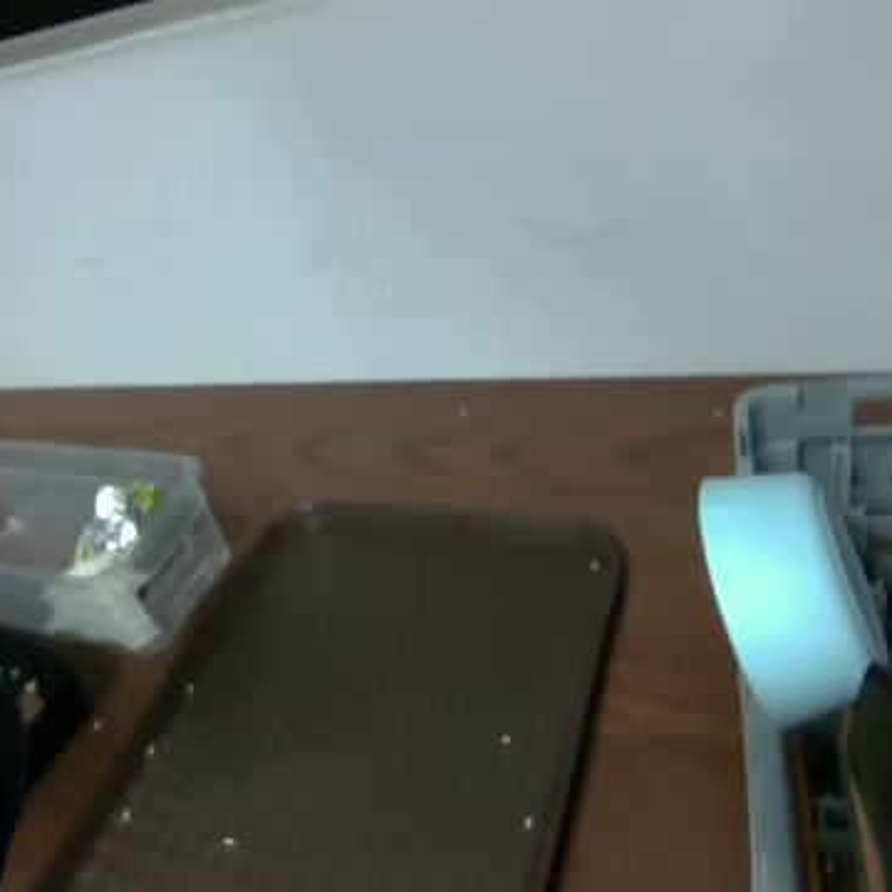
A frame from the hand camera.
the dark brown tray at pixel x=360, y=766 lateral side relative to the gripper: Left.
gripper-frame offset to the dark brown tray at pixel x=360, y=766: Left 2.1 inches / down 12.4 inches / forward 11.6 inches.
